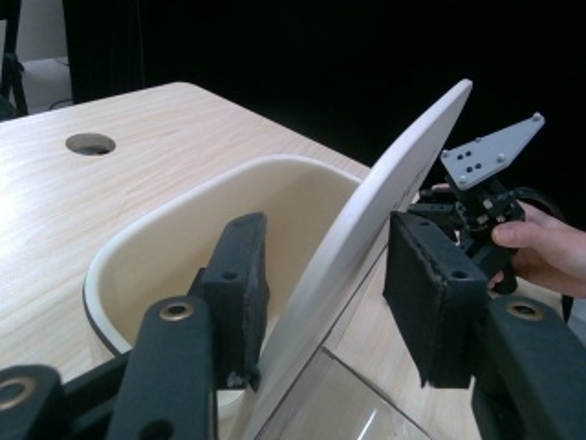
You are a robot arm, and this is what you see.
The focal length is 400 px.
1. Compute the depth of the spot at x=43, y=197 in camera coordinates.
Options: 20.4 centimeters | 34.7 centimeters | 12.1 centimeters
34.7 centimeters
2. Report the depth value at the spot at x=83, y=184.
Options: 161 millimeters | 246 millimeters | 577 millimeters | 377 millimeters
377 millimeters
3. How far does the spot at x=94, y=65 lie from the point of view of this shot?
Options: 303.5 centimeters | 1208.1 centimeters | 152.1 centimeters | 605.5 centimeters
152.1 centimeters
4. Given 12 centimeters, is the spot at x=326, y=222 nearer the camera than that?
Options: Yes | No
No
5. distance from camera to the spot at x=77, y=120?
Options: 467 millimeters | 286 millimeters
467 millimeters
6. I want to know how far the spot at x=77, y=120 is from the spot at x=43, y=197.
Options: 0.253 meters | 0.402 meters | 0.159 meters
0.159 meters
